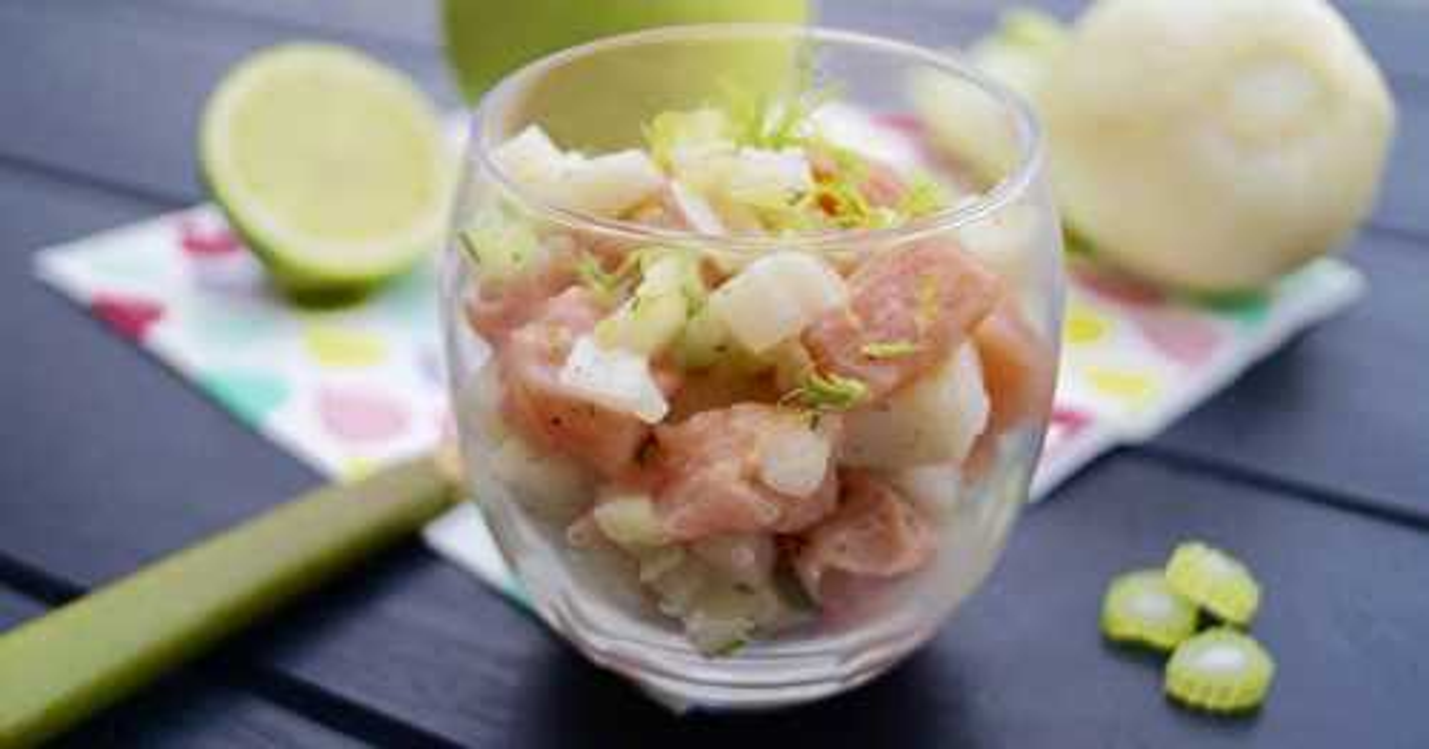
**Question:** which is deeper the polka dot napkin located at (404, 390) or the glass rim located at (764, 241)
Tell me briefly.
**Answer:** Farther: the polka dot napkin

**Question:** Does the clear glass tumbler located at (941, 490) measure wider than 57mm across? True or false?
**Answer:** True

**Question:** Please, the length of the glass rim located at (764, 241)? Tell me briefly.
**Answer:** 70mm or so.

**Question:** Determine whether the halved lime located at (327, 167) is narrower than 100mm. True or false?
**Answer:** True

